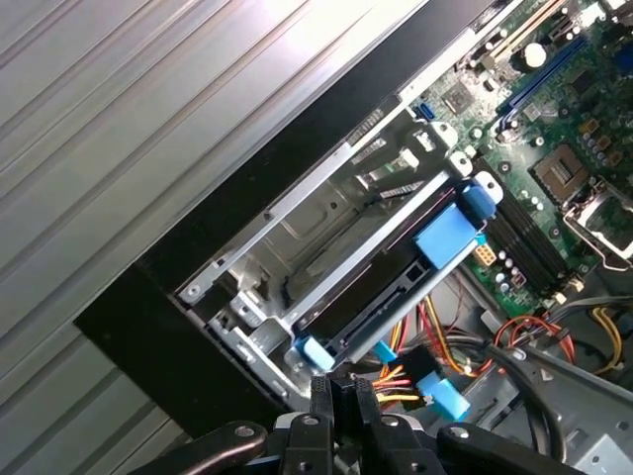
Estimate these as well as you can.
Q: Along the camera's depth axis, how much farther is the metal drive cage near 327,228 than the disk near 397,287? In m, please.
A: about 0.15 meters
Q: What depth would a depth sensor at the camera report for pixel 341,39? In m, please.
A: about 0.34 meters
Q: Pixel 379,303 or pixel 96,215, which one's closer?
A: pixel 379,303
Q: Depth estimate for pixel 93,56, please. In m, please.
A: about 0.31 meters
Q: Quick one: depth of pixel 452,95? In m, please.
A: about 0.33 meters
